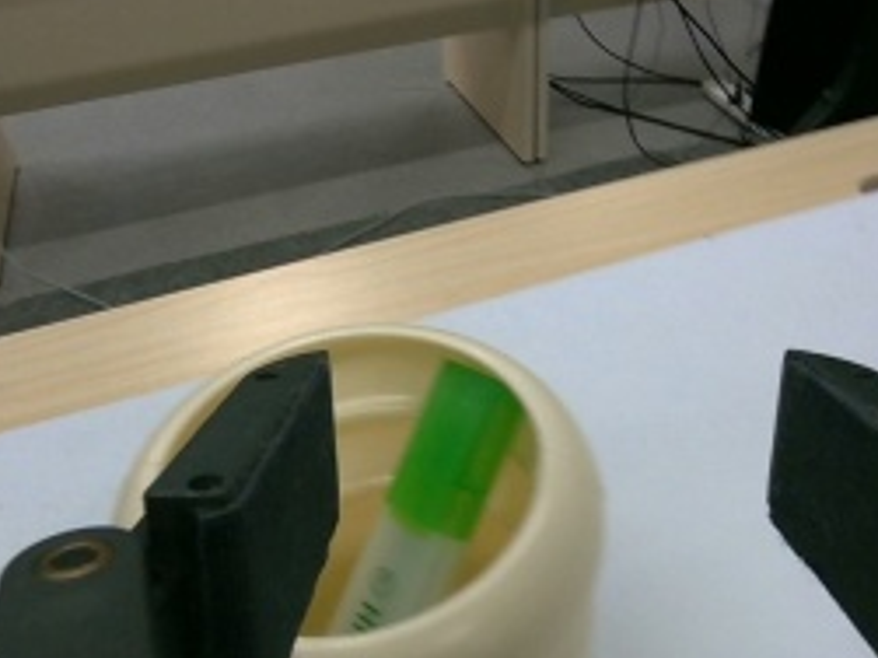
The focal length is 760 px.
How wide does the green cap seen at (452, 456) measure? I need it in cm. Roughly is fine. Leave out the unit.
2
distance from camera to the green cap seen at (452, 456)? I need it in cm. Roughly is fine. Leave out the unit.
17
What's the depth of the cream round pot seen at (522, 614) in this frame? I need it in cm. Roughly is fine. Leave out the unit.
13
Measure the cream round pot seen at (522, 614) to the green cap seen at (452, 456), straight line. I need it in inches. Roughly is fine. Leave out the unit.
2
